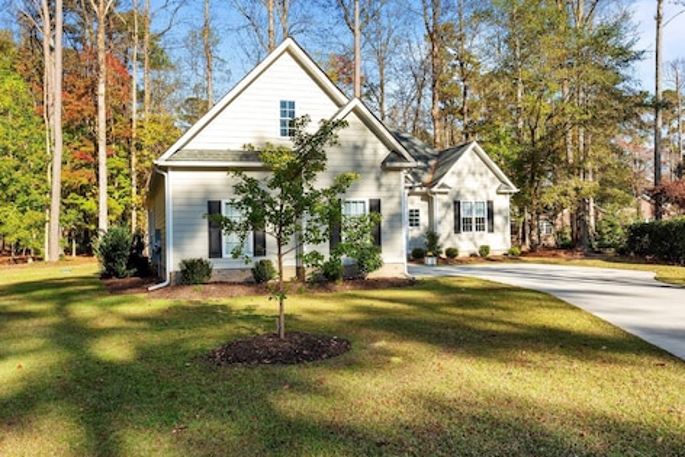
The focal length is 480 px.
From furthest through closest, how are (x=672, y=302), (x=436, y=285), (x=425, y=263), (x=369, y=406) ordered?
1. (x=425, y=263)
2. (x=436, y=285)
3. (x=672, y=302)
4. (x=369, y=406)

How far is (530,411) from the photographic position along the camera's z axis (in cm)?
426

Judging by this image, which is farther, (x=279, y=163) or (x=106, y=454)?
(x=279, y=163)

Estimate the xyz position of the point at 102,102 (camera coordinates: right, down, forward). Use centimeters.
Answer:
(-1062, -558, 2201)

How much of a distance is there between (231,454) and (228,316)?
19.7 feet

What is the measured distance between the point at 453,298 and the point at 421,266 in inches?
360

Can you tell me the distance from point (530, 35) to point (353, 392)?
71.6 feet

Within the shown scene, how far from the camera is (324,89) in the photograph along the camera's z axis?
582 inches

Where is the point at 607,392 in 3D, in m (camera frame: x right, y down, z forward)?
(2.67, 1.65, 4.67)

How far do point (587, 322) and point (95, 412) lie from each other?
7.30 m

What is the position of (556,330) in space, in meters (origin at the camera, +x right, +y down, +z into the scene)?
(3.47, 1.64, 7.55)

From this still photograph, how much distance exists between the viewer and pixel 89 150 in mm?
29402

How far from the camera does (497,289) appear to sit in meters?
12.0

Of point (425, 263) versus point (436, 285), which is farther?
point (425, 263)

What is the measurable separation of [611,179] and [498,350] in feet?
78.8

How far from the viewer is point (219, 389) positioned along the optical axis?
518cm

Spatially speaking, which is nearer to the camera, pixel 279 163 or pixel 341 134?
pixel 279 163

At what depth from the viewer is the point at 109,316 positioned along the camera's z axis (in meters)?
9.84

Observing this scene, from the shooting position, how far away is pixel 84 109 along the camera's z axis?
97.0 feet

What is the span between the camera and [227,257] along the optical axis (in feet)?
45.1

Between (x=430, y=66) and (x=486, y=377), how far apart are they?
1197 inches

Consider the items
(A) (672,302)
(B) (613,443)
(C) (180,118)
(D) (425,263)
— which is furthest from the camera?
(C) (180,118)

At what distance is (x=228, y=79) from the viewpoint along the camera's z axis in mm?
32654
